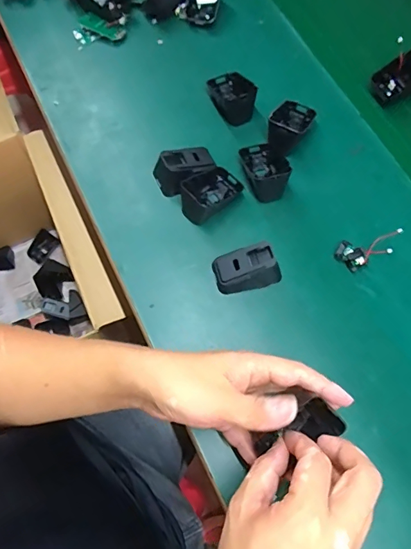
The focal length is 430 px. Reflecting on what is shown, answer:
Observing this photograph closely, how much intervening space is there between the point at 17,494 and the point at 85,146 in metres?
0.39

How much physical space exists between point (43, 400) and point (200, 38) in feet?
1.60

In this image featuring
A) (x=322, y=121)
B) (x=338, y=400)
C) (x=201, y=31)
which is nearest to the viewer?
(x=338, y=400)

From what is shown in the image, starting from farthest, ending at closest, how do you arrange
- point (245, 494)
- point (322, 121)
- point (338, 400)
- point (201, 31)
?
point (201, 31), point (322, 121), point (338, 400), point (245, 494)

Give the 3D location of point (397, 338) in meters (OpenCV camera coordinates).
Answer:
(0.196, 0.065, 0.439)

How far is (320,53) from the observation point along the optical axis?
841 mm

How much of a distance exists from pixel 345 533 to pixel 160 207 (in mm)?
361

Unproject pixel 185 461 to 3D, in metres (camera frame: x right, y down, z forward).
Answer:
(-0.029, 0.270, 0.624)

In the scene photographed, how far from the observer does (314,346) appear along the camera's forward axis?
0.44 m

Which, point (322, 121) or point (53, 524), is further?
point (322, 121)

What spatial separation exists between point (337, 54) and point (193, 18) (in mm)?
400

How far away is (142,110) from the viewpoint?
53.7 centimetres

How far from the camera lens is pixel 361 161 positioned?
0.50m

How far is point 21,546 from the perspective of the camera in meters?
0.28

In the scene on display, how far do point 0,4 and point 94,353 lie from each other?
538 mm

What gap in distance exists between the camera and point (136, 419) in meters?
0.57

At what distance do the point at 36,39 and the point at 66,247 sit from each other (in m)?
0.31

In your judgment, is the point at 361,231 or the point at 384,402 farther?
the point at 361,231

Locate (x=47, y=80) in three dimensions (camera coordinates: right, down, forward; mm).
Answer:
(-206, -253, 562)

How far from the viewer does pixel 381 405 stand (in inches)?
16.37

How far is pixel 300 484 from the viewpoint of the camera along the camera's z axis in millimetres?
289

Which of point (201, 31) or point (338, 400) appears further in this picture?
point (201, 31)

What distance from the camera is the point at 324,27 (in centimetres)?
80.8
